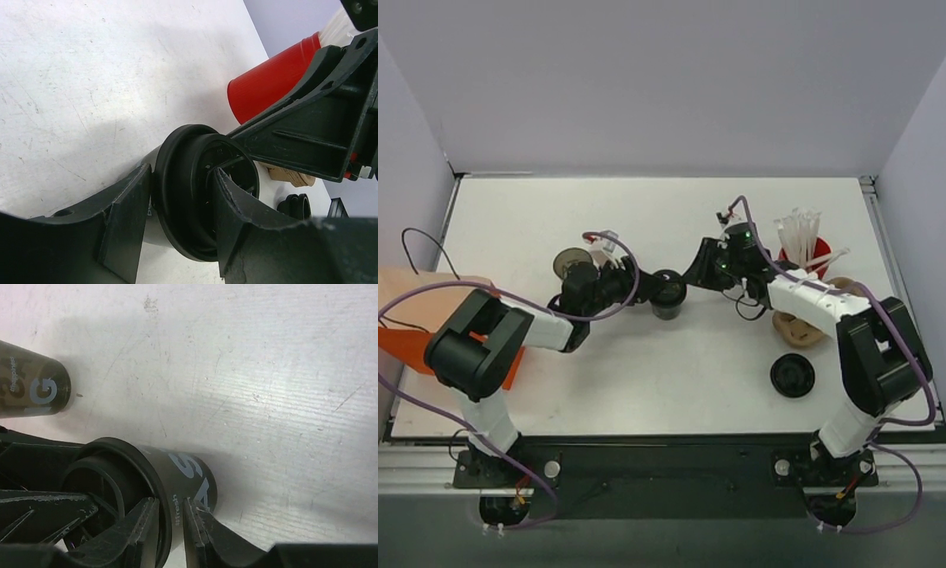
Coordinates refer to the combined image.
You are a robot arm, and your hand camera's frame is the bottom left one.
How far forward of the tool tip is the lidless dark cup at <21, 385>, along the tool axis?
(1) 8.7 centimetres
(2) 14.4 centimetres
(2)
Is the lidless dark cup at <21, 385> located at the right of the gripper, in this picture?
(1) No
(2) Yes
(1)
